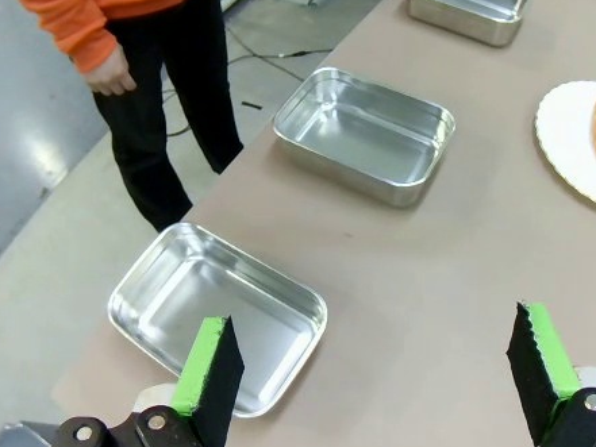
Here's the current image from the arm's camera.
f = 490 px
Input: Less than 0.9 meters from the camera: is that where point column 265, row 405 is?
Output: Yes.
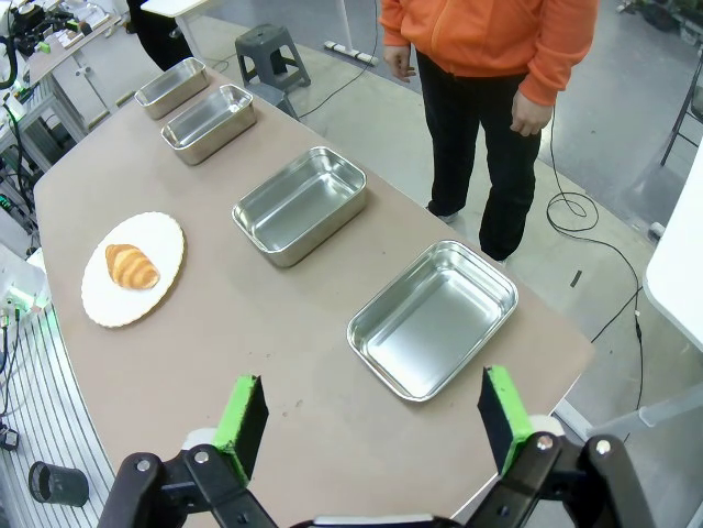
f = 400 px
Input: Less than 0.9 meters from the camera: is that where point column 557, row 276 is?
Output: No.
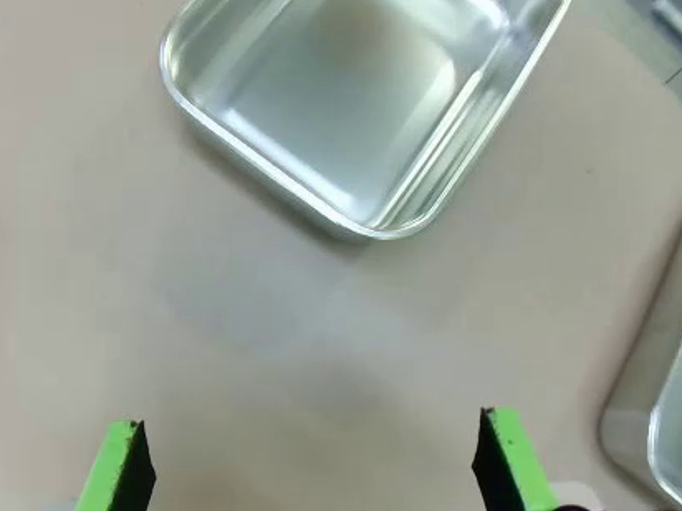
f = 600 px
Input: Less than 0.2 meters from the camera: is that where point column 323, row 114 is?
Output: No.
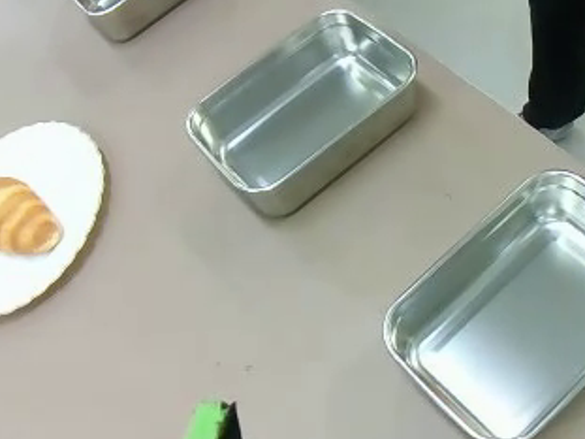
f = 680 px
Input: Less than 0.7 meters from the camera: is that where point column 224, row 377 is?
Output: Yes.
